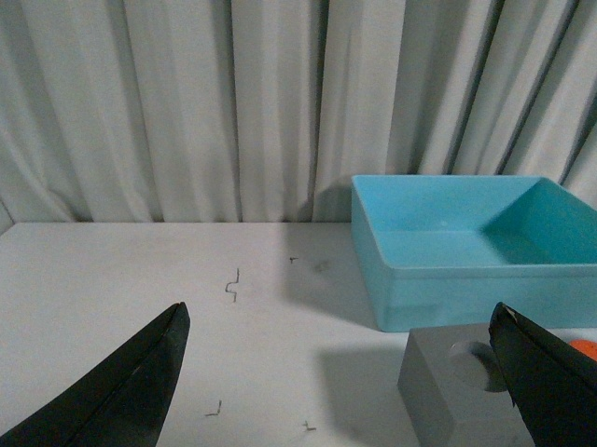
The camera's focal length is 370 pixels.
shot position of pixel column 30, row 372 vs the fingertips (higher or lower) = lower
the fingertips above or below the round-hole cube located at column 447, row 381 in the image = above
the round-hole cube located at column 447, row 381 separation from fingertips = 230 mm
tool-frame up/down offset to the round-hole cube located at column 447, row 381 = 173 mm down
